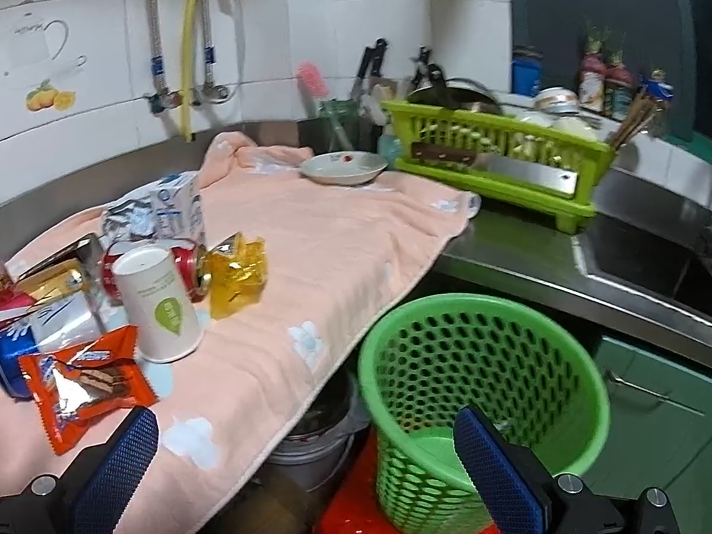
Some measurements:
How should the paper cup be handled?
Grip it gently around the sides so it doesn't get crushed.
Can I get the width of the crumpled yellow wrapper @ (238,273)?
about 5.8 centimeters
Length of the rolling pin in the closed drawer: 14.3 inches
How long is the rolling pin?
The rolling pin is 14.3 inches long.
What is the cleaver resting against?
The cleaver is at the front of the green dish rack.
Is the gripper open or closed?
It's open.
